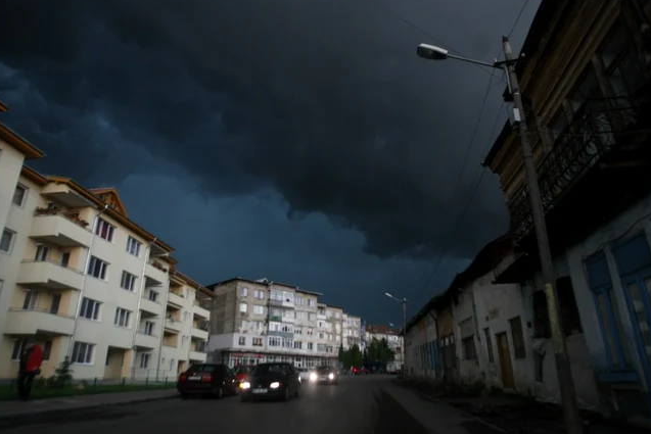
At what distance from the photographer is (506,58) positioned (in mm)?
9007

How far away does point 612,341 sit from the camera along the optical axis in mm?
10015

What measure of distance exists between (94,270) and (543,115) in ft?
96.1

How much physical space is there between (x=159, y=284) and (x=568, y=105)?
36.5 metres

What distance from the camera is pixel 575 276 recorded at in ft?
38.1

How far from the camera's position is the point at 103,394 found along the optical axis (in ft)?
66.0

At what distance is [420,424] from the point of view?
35.2ft

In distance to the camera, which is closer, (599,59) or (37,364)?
(599,59)

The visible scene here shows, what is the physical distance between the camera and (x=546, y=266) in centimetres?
736

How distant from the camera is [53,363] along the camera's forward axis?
2509 cm

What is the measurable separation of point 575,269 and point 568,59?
586 cm

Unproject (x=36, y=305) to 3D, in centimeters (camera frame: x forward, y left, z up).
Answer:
(2519, 1806, -555)

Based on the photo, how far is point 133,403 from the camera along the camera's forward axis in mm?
16686

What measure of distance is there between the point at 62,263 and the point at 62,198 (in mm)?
4463

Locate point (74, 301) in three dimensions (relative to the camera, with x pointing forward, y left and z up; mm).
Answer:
(26501, 16476, -5559)

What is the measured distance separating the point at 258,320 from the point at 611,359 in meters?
72.3

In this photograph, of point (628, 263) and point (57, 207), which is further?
point (57, 207)

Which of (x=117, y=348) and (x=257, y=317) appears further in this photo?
(x=257, y=317)

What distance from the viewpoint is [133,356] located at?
3346 cm

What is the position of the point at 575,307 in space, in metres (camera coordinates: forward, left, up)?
(12.71, -7.59, -2.77)

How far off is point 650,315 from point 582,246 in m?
3.00

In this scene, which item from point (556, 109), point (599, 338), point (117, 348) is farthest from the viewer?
point (117, 348)

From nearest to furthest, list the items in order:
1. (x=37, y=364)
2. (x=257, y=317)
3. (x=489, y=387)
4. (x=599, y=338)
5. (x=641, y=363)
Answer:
1. (x=641, y=363)
2. (x=599, y=338)
3. (x=37, y=364)
4. (x=489, y=387)
5. (x=257, y=317)
